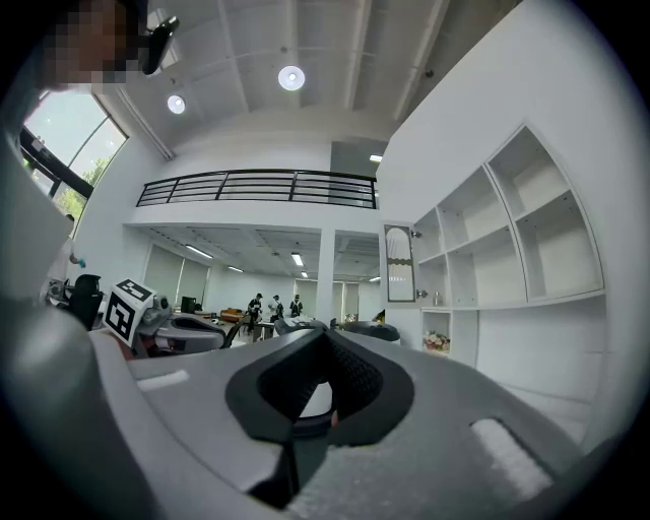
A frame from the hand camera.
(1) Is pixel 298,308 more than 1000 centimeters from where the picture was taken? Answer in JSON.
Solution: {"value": false}
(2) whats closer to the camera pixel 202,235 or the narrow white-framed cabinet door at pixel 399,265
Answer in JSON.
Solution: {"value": "narrow white-framed cabinet door at pixel 399,265"}
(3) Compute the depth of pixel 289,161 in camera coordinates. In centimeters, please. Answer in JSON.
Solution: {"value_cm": 290.5}
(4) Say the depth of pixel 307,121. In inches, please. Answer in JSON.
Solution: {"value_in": 113.1}
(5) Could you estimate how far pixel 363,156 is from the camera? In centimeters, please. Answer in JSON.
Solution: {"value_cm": 341.9}
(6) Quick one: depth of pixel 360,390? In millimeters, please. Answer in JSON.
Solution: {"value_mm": 61}
